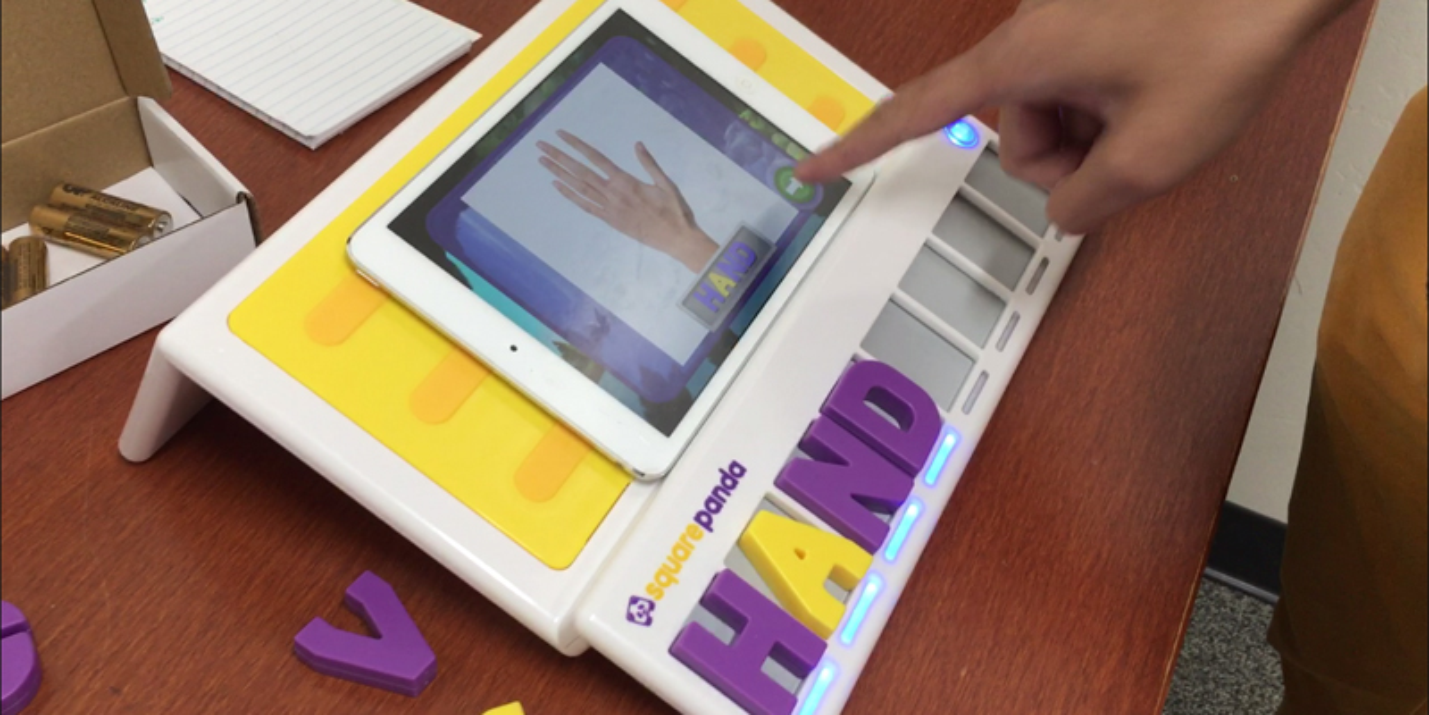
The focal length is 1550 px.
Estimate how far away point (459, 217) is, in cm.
54.9
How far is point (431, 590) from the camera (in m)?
0.548
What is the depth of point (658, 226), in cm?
57.7
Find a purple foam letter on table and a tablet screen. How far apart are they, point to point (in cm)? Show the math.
Purple foam letter on table: pixel (367, 653), depth ≈ 52.5 cm
Tablet screen: pixel (627, 217), depth ≈ 57.3 cm
Difference in the image plane ≈ 17.4 cm
Depth difference = 57.3 - 52.5 = 4.8 cm
Total distance = sqrt(difference in the image plane^2 + depth difference^2) = sqrt(17.4^2 + 4.8^2) = 18.0 cm
